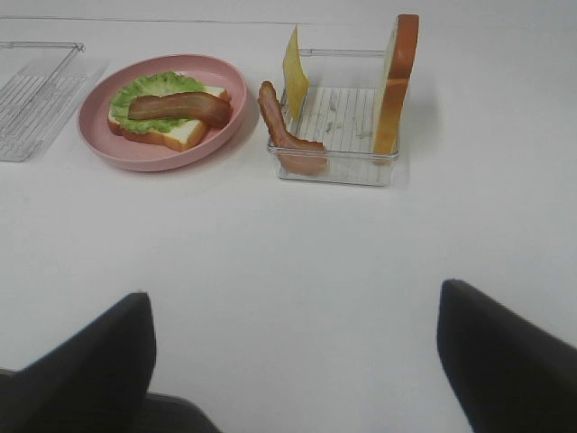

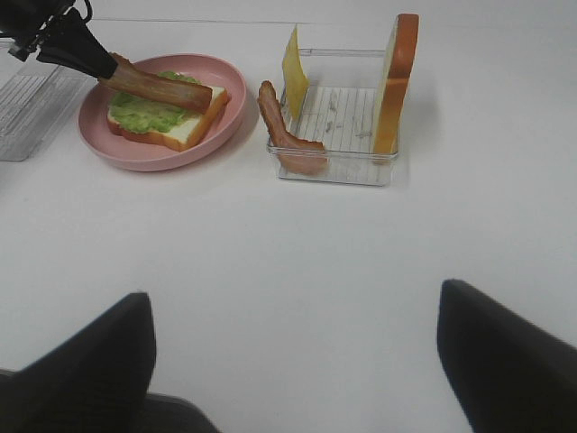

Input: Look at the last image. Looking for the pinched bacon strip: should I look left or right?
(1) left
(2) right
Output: 1
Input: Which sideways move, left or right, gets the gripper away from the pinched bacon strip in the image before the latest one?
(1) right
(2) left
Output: 1
